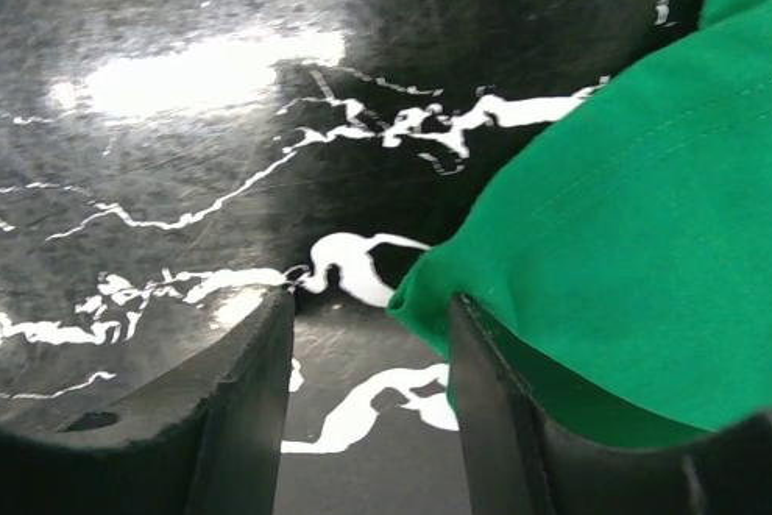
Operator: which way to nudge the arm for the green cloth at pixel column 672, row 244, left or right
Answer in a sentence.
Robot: For alignment with the green cloth at pixel column 672, row 244, the direction of travel is right.
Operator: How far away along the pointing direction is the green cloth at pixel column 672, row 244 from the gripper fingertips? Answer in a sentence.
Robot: For the fingertips to be even with the green cloth at pixel column 672, row 244, the arm must advance 0.007 meters.
